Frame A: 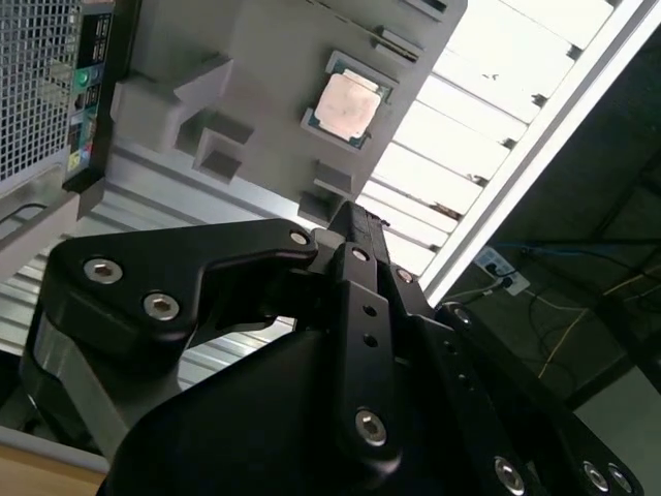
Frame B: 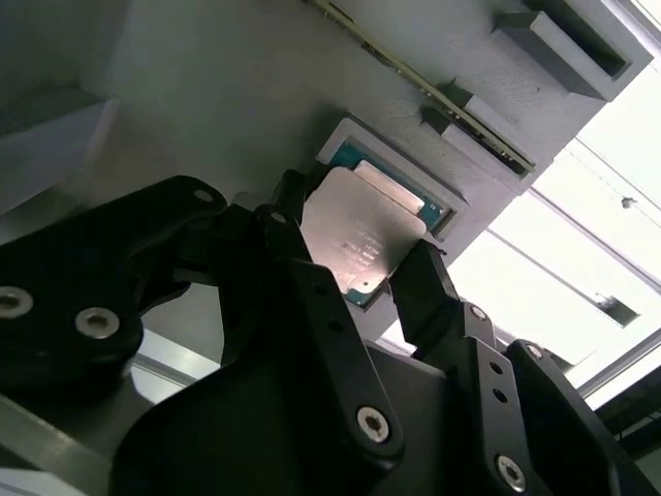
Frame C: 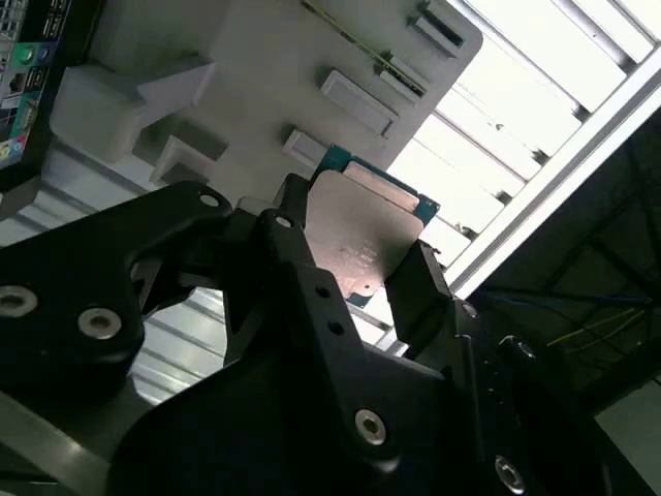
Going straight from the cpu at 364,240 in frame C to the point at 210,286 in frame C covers 6.1cm.
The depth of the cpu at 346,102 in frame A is 31.7cm.
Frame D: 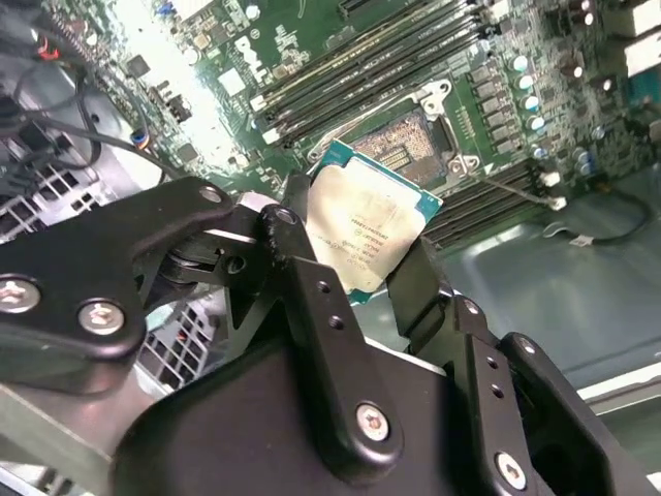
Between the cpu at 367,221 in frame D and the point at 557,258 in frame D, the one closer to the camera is the cpu at 367,221 in frame D.
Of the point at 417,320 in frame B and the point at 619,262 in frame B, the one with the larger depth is the point at 619,262 in frame B.
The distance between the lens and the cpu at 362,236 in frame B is 14.8cm.
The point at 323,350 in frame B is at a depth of 7.0cm.
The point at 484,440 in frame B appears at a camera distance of 6.9cm.
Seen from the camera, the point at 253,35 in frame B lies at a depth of 13.2cm.
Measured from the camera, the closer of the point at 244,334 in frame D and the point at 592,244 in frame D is the point at 244,334 in frame D.
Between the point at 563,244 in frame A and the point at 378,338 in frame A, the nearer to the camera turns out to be the point at 378,338 in frame A.
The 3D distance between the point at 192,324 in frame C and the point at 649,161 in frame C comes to 127.9cm.
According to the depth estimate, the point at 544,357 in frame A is 158.3cm from the camera.
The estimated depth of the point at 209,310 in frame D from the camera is 36.7cm.
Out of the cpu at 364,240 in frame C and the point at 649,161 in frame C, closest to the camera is the cpu at 364,240 in frame C.
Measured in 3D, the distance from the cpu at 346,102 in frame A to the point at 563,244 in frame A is 120.5cm.
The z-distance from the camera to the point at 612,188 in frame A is 118.5cm.
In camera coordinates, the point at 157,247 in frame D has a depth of 8.4cm.
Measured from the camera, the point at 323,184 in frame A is 32.9cm away.
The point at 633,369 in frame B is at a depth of 20.9cm.
